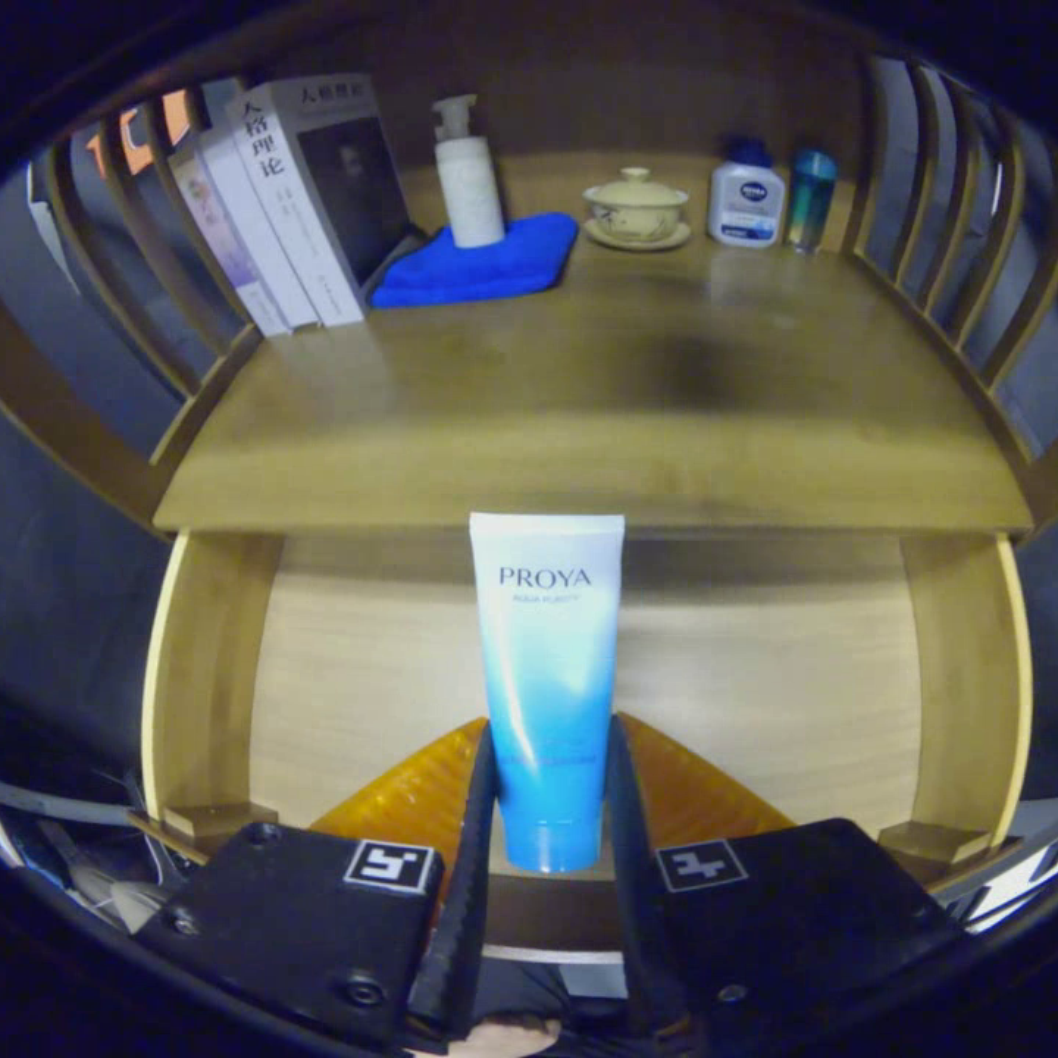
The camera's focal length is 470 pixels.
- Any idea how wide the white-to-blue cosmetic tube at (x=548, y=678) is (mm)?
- 32 mm
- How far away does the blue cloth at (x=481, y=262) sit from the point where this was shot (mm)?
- 291 mm
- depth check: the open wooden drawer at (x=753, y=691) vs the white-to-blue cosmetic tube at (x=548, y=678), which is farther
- the open wooden drawer
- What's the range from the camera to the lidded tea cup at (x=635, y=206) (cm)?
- 26.4 cm
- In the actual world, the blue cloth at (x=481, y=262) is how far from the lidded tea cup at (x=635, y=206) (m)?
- 0.128 m
